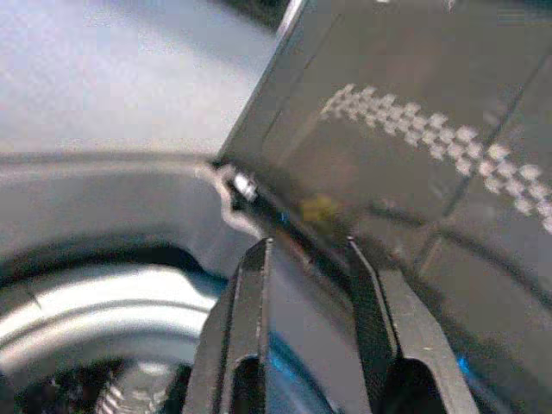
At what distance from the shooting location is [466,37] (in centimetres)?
28.8

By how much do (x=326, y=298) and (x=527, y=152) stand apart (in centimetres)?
18.9

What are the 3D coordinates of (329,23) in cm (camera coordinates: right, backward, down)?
(5.5, -35.1, -18.0)

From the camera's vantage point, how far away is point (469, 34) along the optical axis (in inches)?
11.27

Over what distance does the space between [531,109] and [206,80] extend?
431mm

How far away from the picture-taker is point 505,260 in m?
0.243

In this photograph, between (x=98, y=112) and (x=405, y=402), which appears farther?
(x=98, y=112)

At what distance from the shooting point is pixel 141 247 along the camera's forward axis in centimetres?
36.6

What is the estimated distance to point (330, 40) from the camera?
0.350 metres

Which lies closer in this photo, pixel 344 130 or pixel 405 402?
pixel 405 402

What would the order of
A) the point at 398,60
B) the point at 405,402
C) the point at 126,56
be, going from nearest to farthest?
the point at 405,402
the point at 398,60
the point at 126,56

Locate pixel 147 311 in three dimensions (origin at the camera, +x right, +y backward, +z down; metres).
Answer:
(-0.139, -0.377, 0.120)

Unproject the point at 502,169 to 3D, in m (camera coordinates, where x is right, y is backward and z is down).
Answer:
(0.169, -0.256, -0.024)

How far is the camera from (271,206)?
1.166 ft

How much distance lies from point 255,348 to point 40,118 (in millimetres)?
462

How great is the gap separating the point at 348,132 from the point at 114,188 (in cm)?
22.4

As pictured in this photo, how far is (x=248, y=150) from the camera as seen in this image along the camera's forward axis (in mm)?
382

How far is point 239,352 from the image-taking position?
0.228 feet

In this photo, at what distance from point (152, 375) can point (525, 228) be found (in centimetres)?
43.0

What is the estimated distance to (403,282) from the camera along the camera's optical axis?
84 millimetres

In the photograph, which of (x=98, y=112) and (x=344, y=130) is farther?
(x=98, y=112)

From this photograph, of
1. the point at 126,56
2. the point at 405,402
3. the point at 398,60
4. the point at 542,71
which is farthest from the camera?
the point at 126,56

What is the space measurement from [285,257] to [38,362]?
9.88 inches
